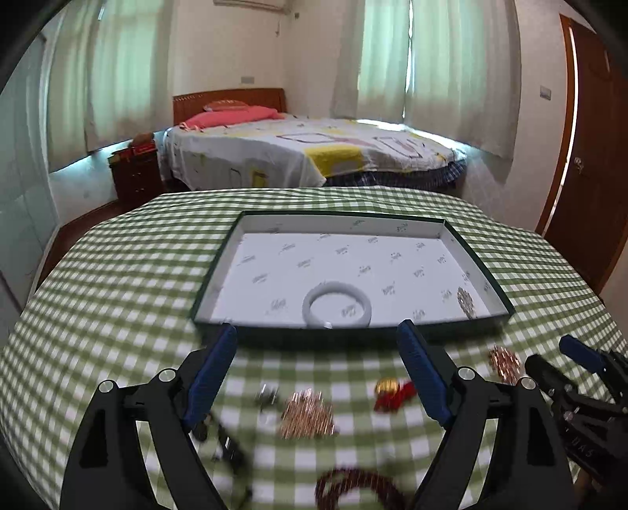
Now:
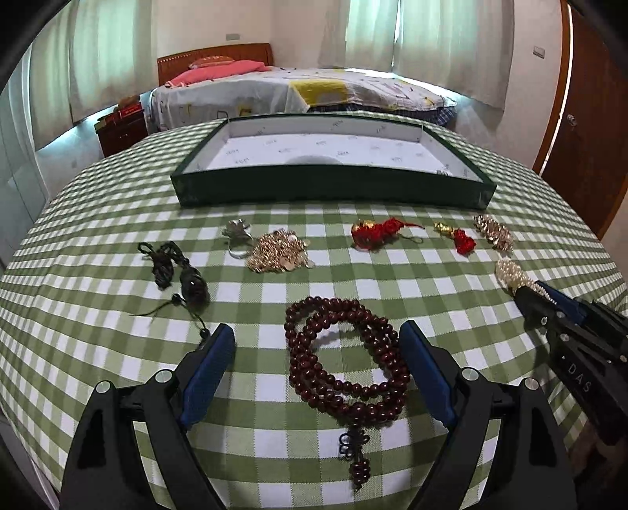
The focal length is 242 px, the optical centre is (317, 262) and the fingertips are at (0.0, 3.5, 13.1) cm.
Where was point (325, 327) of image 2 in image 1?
[349, 492]
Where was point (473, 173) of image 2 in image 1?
[493, 289]
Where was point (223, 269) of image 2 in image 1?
[256, 433]
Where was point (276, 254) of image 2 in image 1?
[305, 422]
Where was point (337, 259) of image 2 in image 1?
[360, 425]
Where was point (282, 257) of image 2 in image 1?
[311, 426]
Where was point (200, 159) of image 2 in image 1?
[216, 277]
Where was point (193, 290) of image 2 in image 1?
[229, 450]
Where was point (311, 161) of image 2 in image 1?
[334, 295]
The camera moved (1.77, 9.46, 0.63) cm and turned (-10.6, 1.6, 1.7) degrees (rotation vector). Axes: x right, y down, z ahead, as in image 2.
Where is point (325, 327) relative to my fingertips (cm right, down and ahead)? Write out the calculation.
Same point in image 1: (349, 492)
Lens distortion: too large to triangulate
Depth by eye ≈ 12.3 cm
Right of the camera = (x − centre x) × depth ÷ focal length = (325 − 317) × 12.3 ÷ 242 = 0.4 cm
Down from the camera = (y − centre y) × depth ÷ focal length = (327 − 262) × 12.3 ÷ 242 = 3.3 cm
From the fingertips = (right, down, depth) − fingertips = (0.4, 3.3, 12.3) − (0.0, 3.5, 13.1) = (0.4, -0.2, -0.8) cm
Is that point where the fingertips would close? yes
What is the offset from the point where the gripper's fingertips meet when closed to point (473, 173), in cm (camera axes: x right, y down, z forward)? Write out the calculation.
Same point in image 1: (493, 289)
Lens distortion: too large to triangulate
Depth by eye ≈ 23.7 cm
Right of the camera ≈ 19.3 cm
Down from the camera ≈ -11.0 cm
From the fingertips = (right, down, depth) − fingertips = (19.3, -11.0, 23.7) − (0.0, 3.5, 13.1) = (19.3, -14.5, 10.6) cm
Is that point where the fingertips would close? no
